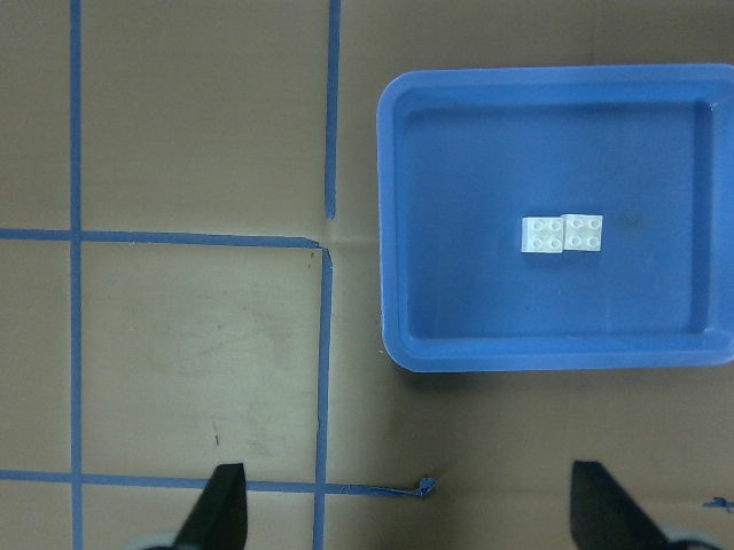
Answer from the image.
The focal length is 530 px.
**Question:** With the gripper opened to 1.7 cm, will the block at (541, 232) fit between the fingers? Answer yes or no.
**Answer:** No.

